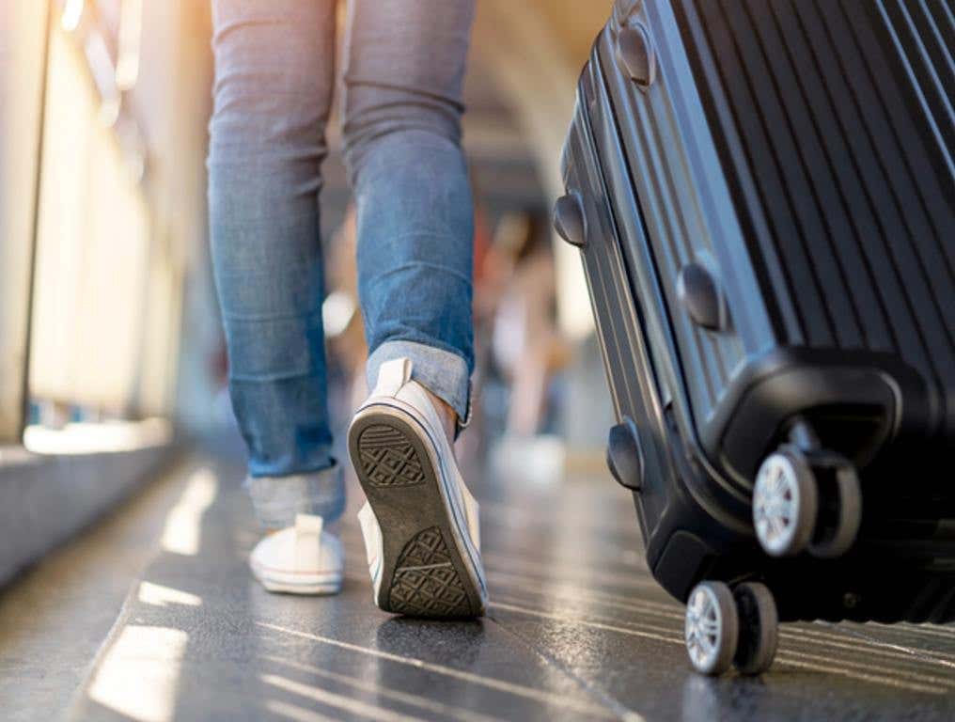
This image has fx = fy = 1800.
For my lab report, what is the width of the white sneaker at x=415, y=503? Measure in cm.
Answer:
7.9 centimetres
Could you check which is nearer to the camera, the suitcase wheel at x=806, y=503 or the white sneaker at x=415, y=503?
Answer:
the suitcase wheel
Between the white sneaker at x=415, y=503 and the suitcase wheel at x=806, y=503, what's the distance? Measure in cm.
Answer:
33.8 centimetres
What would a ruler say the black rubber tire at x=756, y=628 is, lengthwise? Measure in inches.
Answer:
2.2 inches
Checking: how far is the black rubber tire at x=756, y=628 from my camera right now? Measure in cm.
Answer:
110.5 centimetres
